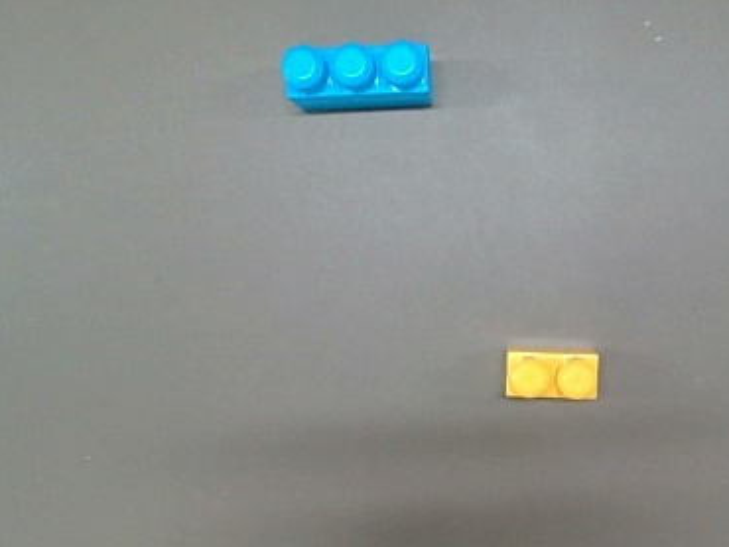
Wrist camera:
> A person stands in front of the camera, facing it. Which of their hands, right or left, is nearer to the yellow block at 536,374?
left
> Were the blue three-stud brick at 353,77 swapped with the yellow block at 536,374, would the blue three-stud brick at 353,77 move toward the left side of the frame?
no
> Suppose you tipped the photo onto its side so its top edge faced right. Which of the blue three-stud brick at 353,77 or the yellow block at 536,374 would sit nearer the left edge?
the yellow block
